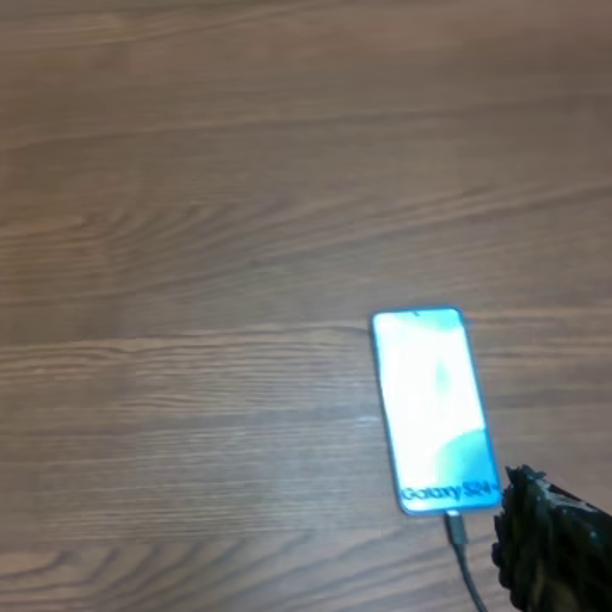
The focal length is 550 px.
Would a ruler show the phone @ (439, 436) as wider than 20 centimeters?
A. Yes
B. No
B.
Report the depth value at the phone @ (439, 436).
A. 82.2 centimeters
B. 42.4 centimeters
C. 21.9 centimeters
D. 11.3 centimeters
B.
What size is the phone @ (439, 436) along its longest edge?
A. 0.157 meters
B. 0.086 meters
A.
